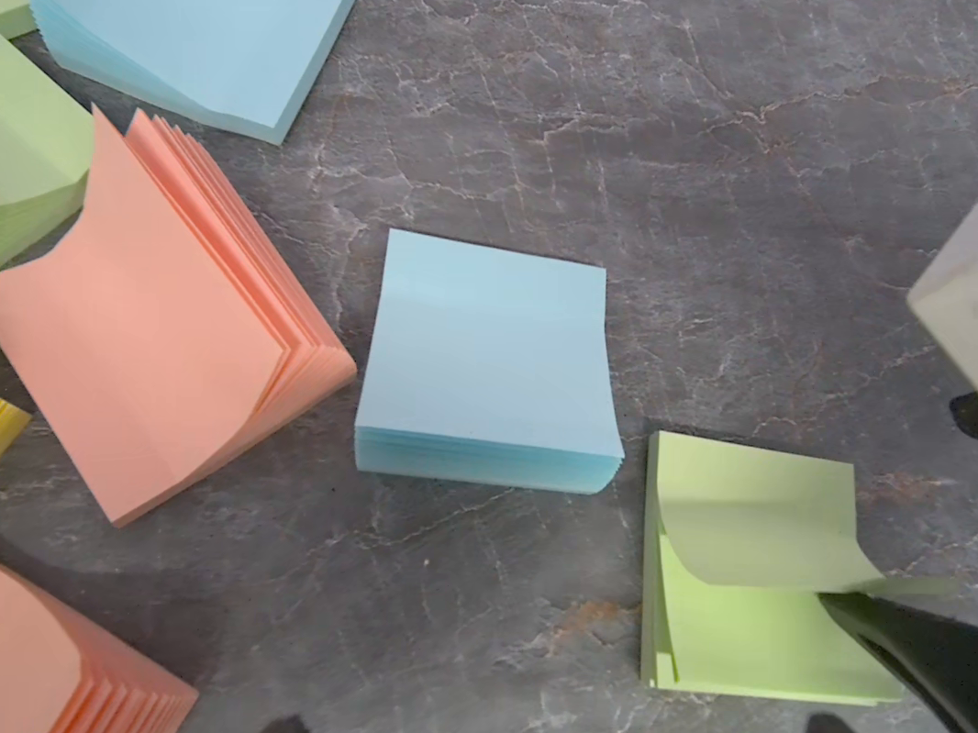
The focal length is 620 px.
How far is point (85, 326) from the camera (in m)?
0.174
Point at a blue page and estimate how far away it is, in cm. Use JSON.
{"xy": [487, 358], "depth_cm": 19.2}
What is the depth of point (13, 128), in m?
0.187
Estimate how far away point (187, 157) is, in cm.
16.7
